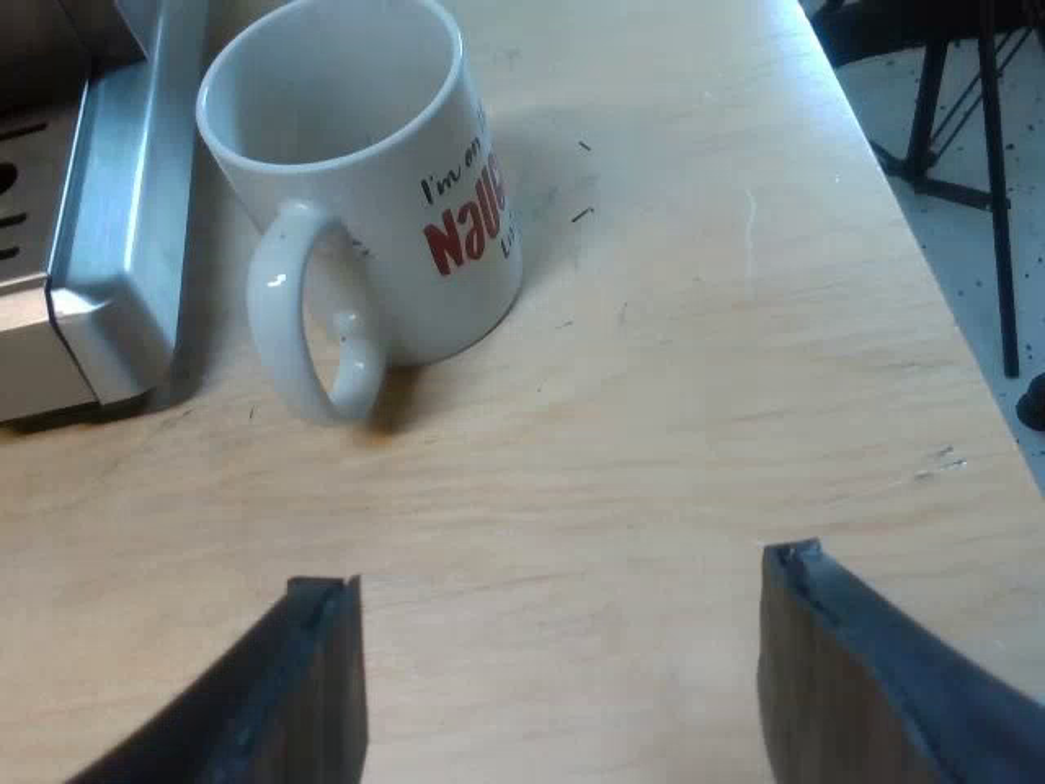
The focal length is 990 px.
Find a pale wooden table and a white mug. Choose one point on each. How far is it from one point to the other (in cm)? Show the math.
Pale wooden table: at (686, 410), depth: about 32.2 cm
White mug: at (368, 196), depth: about 28.5 cm
Offset in the image plane: about 11.4 cm
Depth offset = 32.2 - 28.5 = 3.7 cm
Straight-line distance = sqrt(offset in the image plane^2 + depth offset^2) = sqrt(11.4^2 + 3.7^2) = 12.0 cm
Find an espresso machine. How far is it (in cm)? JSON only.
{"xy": [113, 247], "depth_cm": 33.4}
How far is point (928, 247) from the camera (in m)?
1.319
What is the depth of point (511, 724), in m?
0.276
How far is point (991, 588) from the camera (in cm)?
27.3
